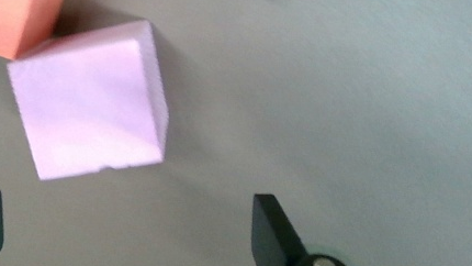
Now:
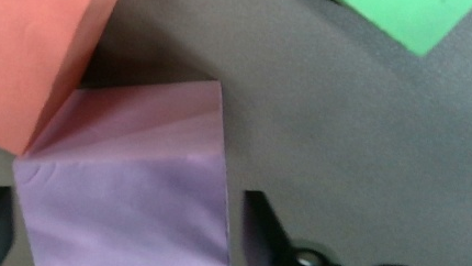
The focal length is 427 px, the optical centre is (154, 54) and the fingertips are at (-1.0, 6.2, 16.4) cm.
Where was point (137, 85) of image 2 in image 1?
[93, 29]
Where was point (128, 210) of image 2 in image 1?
[83, 89]
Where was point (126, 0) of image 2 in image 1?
out of view
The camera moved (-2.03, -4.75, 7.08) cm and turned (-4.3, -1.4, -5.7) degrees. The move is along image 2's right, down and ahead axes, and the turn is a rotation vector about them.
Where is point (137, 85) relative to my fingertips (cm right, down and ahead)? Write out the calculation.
Match in image 1: (93, 29)
Lens distortion: small
Without the rotation = (93, 29) rotated by (4.3, 1.4, 5.7) degrees = (108, -9)
Disparity in y = -9 - 85 = -94 px
Pixels from centre = -9 - 54 = -63 px
Depth = (focal length * move down - pixels from centre * move ahead) / disparity = (427 * (-4.75) - (-63) * 7.08) / (-94) = (-2028.25 - (-446.04)) / (-94) = -1582.21 / (-94) = 16.8 cm
Right of the camera = (x - centre x) * depth / focal length = (137 - 154) * 16.8 / 427 = -0.7 cm
Down from the camera = (y - centre y) * depth / focal length = (85 - 54) * 16.8 / 427 = 1.2 cm
Offset = (right, down, depth) - fingertips = (-0.7, 1.2, 16.8) - (-1.0, 6.2, 16.4) = (0.3, -5.0, 0.4) cm
Would the fingertips close on that exact spot? no
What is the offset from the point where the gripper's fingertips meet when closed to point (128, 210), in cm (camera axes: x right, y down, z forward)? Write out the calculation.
Match in image 1: (83, 89)
Lens distortion: small
Without the rotation = (83, 89) rotated by (4.3, 1.4, 5.7) degrees = (92, 50)
Disparity in y = 50 - 210 = -160 px
Pixels from centre = 50 - 54 = -4 px
Depth = (focal length * move down - pixels from centre * move ahead) / disparity = (427 * (-4.75) - (-4) * 7.08) / (-160) = (-2028.25 - (-28.32)) / (-160) = -1999.93 / (-160) = 12.5 cm
Right of the camera = (x - centre x) * depth / focal length = (128 - 154) * 12.5 / 427 = -0.8 cm
Down from the camera = (y - centre y) * depth / focal length = (210 - 54) * 12.5 / 427 = 4.6 cm
Offset = (right, down, depth) - fingertips = (-0.8, 4.6, 12.5) - (-1.0, 6.2, 16.4) = (0.2, -1.6, -3.9) cm
Would the fingertips close on that exact spot? no
